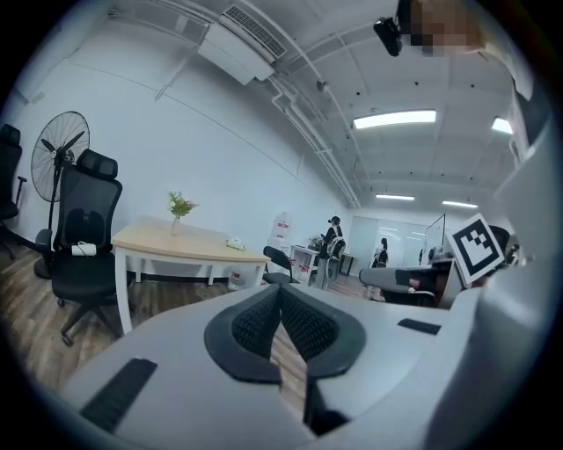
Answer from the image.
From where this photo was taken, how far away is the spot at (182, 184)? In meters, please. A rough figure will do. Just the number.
1.3
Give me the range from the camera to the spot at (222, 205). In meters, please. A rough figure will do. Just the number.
1.6
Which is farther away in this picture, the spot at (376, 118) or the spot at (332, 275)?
spot at (332, 275)
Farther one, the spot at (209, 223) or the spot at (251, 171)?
spot at (251, 171)
